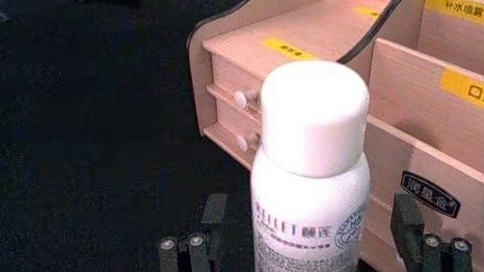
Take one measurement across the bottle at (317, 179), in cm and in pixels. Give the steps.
Physical size ≈ 4.2 cm
Endpoints: (250, 179), (369, 179)
Size in pixels = 369 - 250 = 119 px
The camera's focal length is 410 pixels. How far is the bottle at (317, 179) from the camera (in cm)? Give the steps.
Distance = focal length * physical size / size in pixels = 410 * 4.2 / 119 = 14.5 cm
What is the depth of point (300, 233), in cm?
14.0
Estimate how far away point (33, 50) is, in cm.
47.2
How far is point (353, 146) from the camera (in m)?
0.133
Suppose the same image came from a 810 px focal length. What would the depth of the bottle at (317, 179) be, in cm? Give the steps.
Distance = focal length * physical size / size in pixels = 810 * 4.2 / 119 = 28.6 cm
